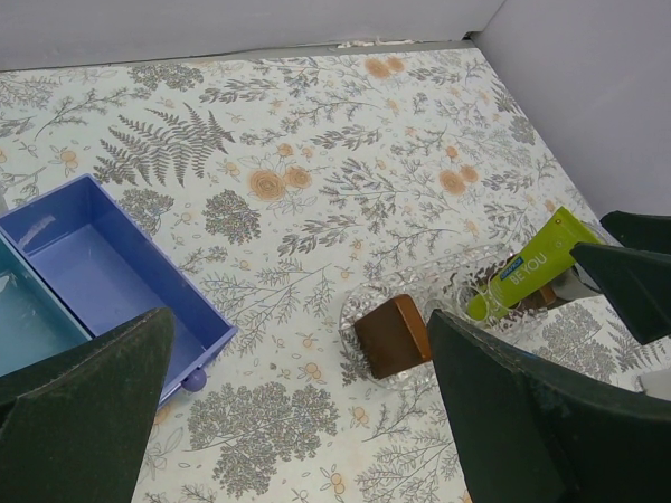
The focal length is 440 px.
### How far does the blue compartment box at (102, 265) sit to either side of the jaws? A rough figure will do.
Approximately 17cm to the left.

